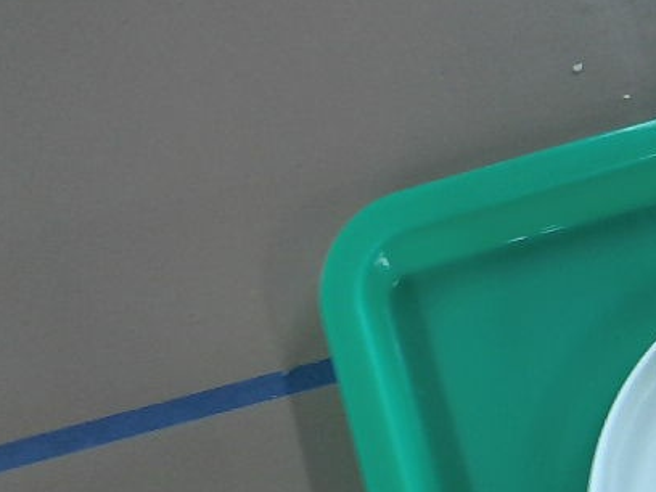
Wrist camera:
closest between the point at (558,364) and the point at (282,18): The point at (558,364)
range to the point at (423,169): 298 mm
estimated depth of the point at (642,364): 252 mm
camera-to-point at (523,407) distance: 269 mm
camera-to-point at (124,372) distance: 303 mm
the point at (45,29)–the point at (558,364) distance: 249 mm
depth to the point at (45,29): 327 mm
